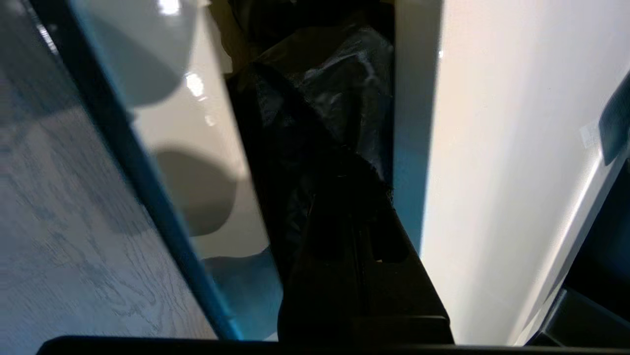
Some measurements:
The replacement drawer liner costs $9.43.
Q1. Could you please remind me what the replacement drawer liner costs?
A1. $9.43

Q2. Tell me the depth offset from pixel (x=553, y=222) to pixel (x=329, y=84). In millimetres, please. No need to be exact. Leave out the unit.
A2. -139

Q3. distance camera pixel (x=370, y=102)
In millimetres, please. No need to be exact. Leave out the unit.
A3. 112

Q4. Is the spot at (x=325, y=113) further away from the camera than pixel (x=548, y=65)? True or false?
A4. false

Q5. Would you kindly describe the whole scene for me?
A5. A dark gripper reaches into a narrow space between glossy white surfaces, where some shiny, crinkled black material can be seen. A grey surface with a wood-grain look is on the left, and the lighting is dim with a few bright reflections.

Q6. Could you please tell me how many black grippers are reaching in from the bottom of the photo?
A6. There is one black gripper reaching in from the bottom.

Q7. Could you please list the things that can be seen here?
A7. In view are a black gripper, some crinkled black material, glossy white panels and a grey surface with a wood-grain look.

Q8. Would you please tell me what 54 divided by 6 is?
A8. 54 divided by 6 is 9.

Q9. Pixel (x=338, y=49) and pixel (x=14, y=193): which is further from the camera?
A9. pixel (x=14, y=193)

